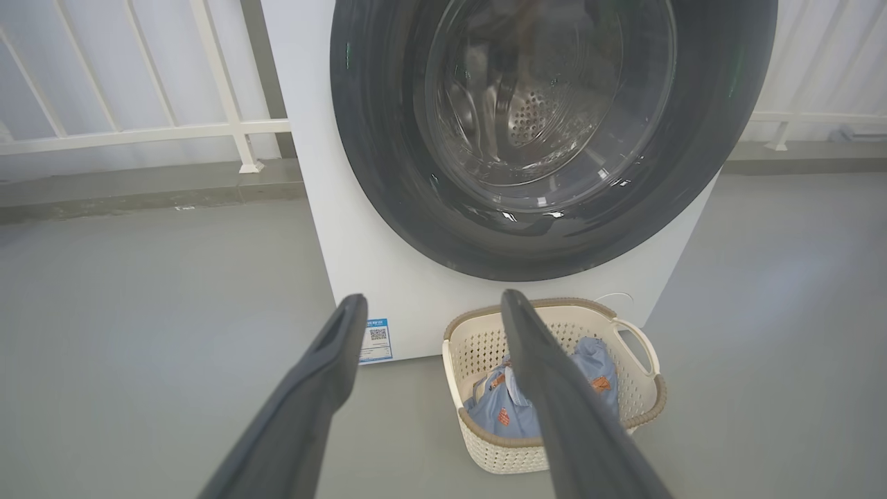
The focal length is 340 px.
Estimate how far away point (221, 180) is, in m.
1.08
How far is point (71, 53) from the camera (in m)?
0.82
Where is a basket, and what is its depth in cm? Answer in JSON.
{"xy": [645, 395], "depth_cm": 45.2}
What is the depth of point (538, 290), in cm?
55.3
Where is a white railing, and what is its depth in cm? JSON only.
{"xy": [138, 129], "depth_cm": 95.7}
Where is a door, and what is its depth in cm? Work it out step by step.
Pixel: (389, 173)
Edge pixels: (341, 140), (737, 140)
Size in pixels = 737 − 341 = 396 px
Physical size ≈ 45.2 cm
Depth = focal length × physical size / size in pixels = 340 × 45.2 / 396 = 38.8 cm
